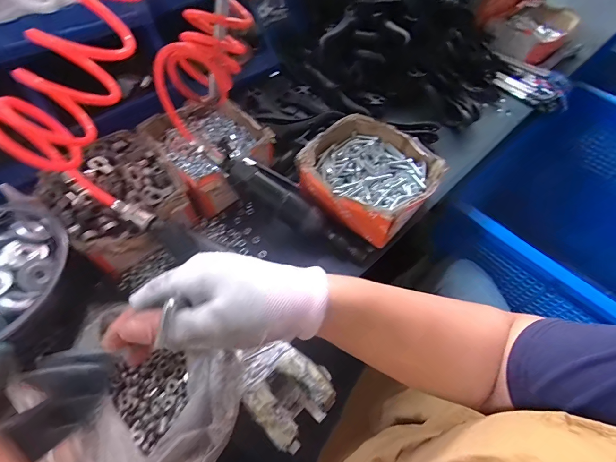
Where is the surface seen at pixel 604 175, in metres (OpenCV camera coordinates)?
(0.820, -0.152, 0.923)

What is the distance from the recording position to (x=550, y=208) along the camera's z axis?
1083 millimetres

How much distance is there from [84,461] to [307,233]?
0.303 meters

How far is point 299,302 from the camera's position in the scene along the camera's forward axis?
21.8 cm

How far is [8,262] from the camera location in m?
0.346

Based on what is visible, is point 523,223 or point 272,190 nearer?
point 272,190

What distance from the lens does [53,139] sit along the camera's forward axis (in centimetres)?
34.8

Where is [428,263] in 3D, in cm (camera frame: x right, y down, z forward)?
(24.8, 6.7, 68.7)

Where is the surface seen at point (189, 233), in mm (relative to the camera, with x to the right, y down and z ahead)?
(-136, 3, 385)

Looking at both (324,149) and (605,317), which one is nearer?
(324,149)

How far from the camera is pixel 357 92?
61.1 cm

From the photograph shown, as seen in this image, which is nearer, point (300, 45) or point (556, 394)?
point (556, 394)

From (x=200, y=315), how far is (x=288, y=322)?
0.180 ft

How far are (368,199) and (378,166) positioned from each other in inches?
2.60

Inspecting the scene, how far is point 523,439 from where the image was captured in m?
0.228

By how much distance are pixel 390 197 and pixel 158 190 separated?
0.976 ft

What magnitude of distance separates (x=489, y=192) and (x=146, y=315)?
1.238 meters

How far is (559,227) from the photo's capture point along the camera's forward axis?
1105 millimetres

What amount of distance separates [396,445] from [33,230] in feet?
1.606

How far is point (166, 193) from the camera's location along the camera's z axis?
16.23 inches

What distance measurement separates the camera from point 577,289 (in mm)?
530

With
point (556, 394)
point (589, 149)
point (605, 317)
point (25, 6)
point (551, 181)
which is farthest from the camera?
point (551, 181)

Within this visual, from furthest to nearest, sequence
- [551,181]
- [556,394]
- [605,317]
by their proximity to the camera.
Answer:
[551,181] → [605,317] → [556,394]
